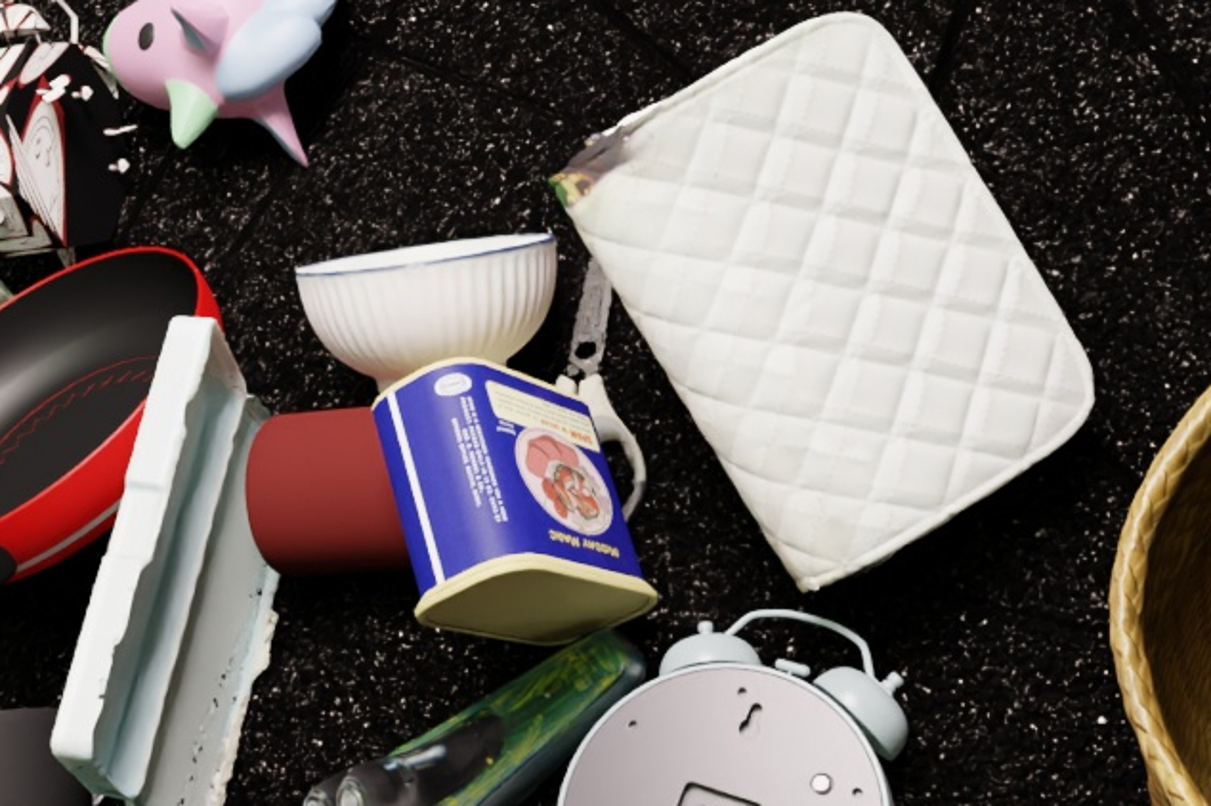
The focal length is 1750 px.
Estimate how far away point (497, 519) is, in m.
0.674
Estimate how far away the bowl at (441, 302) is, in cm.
79.4
